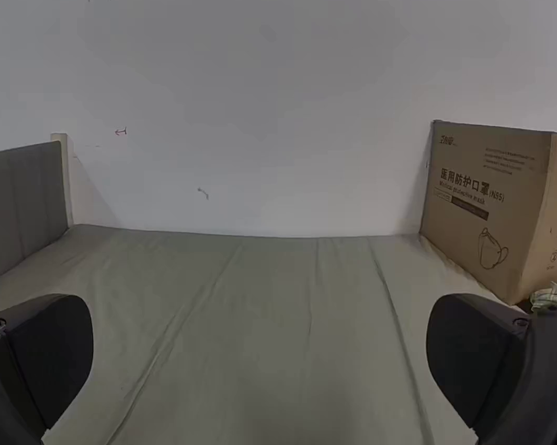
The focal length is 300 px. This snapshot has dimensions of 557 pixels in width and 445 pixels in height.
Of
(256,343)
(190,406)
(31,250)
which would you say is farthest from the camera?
(31,250)

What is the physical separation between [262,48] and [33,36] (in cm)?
102.2

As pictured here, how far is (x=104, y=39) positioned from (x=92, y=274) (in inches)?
34.09

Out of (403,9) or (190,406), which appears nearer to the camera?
(190,406)

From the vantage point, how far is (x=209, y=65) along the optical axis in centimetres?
93.4

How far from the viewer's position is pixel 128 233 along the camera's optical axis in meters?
1.075

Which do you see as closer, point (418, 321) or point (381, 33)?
point (418, 321)

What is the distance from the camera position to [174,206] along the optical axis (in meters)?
1.110

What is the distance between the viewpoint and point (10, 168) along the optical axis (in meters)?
0.657

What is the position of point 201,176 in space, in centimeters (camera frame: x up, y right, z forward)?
(16.8, -28.8, 107.8)

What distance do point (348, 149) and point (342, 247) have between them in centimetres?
37.1

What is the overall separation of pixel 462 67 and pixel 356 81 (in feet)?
1.693

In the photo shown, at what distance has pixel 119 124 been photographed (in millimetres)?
978

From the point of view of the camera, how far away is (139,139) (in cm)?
100.8

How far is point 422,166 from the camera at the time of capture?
114.6cm

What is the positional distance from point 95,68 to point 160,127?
0.372m

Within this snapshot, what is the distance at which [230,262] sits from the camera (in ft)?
3.098

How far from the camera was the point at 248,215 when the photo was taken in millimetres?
1148

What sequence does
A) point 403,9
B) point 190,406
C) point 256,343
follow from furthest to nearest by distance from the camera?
point 403,9
point 256,343
point 190,406

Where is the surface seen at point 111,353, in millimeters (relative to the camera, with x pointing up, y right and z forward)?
(-283, -323, 513)

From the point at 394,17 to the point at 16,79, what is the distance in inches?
64.76

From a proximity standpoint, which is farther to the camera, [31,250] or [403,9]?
[403,9]

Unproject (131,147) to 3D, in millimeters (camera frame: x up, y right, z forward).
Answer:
(269, -564, 1015)
